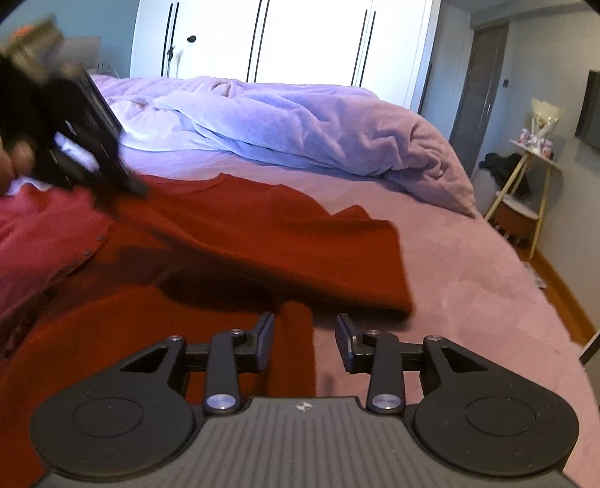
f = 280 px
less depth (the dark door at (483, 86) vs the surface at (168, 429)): The surface at (168, 429).
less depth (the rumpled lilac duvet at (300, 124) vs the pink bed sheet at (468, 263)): The pink bed sheet.
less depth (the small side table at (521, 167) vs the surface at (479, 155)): The small side table at (521, 167).
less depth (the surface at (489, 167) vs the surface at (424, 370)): The surface at (424, 370).
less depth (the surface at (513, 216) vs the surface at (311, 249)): The surface at (311, 249).
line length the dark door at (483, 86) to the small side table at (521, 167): 1661 mm.
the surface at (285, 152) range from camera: 541 mm.
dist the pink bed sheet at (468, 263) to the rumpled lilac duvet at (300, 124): 395 mm.
